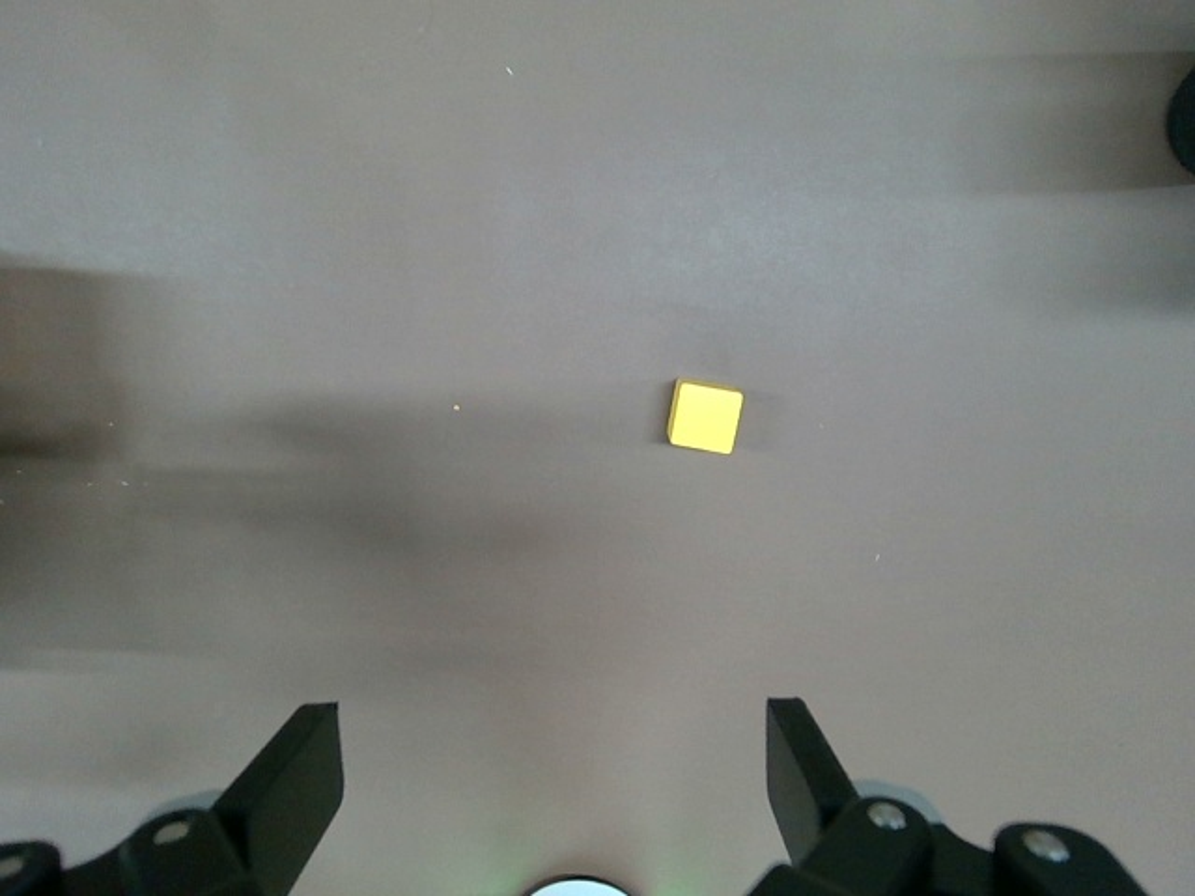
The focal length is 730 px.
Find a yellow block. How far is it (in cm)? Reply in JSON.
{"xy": [702, 420], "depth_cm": 57.2}
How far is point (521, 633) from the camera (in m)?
0.663
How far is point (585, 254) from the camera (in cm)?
59.5
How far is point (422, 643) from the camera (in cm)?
67.0
